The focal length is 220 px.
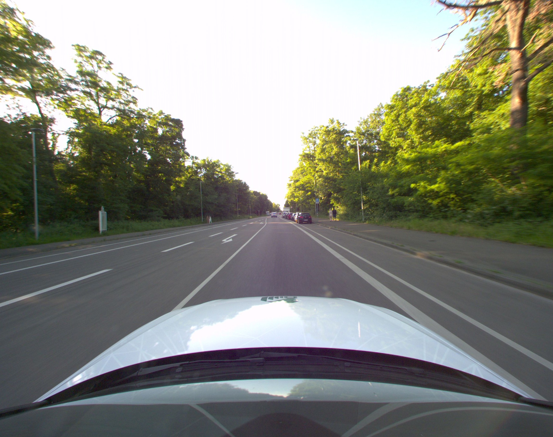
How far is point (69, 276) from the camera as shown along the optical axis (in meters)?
6.09

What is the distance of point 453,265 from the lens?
20.2ft

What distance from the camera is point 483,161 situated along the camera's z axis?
10.5 meters

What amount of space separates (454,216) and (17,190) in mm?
27392

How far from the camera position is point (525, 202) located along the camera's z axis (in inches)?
357

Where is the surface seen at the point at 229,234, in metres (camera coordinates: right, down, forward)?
(-3.38, 1.15, 16.18)

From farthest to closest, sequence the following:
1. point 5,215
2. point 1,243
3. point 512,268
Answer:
point 5,215
point 1,243
point 512,268

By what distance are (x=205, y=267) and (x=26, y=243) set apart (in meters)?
18.1

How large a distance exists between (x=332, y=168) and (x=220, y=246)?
2915 centimetres

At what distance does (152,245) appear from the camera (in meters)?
12.2

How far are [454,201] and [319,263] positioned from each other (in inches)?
447

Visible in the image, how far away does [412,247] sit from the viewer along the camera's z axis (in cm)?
833

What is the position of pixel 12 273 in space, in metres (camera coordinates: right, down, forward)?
(-8.21, 1.70, 6.96)

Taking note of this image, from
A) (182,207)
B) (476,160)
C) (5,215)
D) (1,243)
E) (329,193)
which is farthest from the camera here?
(182,207)

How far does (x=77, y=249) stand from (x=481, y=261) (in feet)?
61.1

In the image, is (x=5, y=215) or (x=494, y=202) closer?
(x=494, y=202)

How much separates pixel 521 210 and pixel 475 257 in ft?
22.4

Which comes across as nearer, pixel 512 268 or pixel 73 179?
pixel 512 268

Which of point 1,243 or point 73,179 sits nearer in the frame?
point 1,243

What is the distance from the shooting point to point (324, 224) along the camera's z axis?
23.4m

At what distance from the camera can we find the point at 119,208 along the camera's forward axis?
27.5m

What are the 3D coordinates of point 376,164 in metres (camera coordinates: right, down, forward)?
(11.11, -5.90, 24.58)

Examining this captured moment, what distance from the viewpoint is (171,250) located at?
32.0 ft
